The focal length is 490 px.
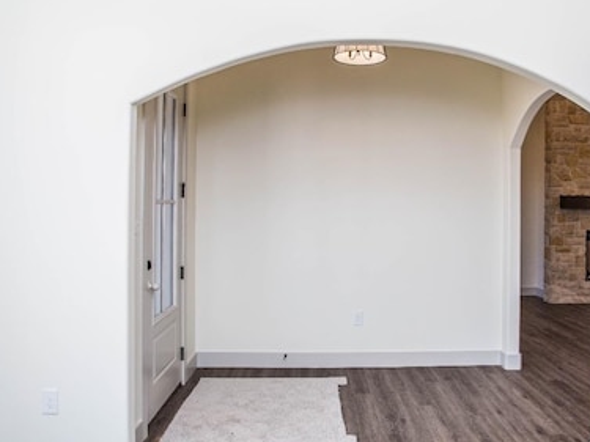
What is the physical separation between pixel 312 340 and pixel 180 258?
54.2 inches

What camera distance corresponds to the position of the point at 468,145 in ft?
14.1

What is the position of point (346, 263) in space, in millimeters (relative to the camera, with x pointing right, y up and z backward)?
(485, -379, -4447)

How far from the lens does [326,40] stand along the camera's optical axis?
8.50 ft

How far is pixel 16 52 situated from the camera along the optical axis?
2702 millimetres

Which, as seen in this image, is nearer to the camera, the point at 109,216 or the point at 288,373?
the point at 109,216

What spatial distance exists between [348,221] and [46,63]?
2.61 metres

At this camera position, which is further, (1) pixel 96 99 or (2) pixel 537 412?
(2) pixel 537 412

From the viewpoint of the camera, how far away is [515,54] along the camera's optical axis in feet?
8.30

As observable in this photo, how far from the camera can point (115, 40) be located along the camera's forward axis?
8.71 feet

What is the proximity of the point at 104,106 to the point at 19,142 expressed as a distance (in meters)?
0.47

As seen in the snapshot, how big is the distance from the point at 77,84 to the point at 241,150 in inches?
74.3

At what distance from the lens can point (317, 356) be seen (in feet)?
14.6

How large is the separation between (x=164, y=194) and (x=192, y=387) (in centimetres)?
155

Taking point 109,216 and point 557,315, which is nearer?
point 109,216

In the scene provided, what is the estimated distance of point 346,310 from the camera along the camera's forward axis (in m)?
4.45

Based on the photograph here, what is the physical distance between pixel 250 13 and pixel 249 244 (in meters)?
2.30

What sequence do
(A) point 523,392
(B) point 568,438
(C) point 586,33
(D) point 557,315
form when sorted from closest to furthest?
(C) point 586,33 < (B) point 568,438 < (A) point 523,392 < (D) point 557,315

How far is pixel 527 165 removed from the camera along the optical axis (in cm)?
799

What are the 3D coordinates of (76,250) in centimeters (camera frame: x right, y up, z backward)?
(-112, -15, -271)

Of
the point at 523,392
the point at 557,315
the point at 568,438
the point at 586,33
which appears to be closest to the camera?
the point at 586,33

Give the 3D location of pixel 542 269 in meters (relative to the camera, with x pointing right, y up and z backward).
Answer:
(4.24, -0.83, -8.04)

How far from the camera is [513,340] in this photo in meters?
4.27
